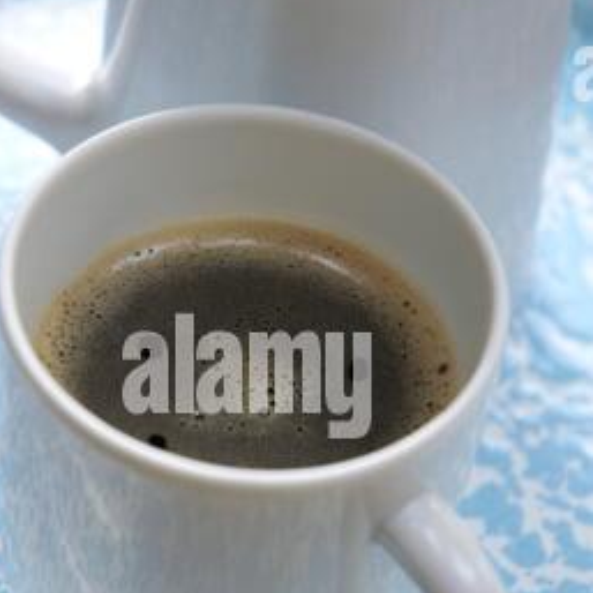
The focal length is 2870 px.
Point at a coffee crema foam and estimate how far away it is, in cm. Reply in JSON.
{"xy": [252, 303], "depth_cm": 51.0}
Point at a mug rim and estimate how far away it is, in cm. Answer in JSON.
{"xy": [213, 469], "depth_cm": 43.3}
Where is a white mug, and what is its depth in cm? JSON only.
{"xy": [229, 541], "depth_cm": 43.8}
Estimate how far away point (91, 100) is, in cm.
54.9
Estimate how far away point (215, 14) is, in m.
0.512
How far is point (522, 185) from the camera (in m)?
0.549
